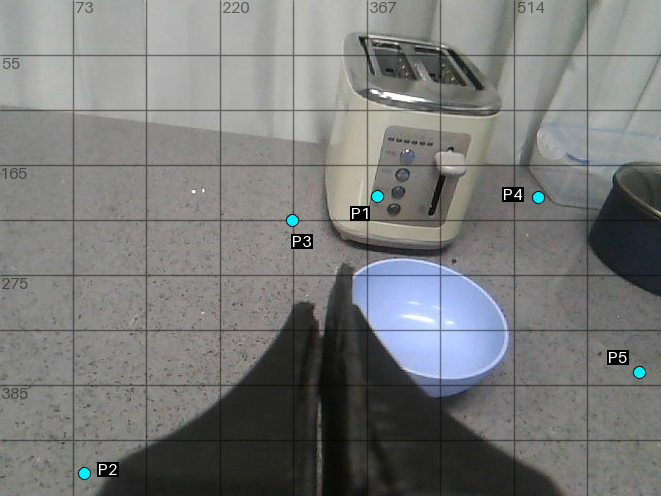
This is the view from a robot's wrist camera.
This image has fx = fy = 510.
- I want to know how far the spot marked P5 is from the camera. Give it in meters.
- approx. 0.463 meters
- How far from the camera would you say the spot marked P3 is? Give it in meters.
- approx. 0.591 meters
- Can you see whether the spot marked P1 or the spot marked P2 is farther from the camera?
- the spot marked P1
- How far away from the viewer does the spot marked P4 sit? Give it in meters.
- approx. 0.721 meters
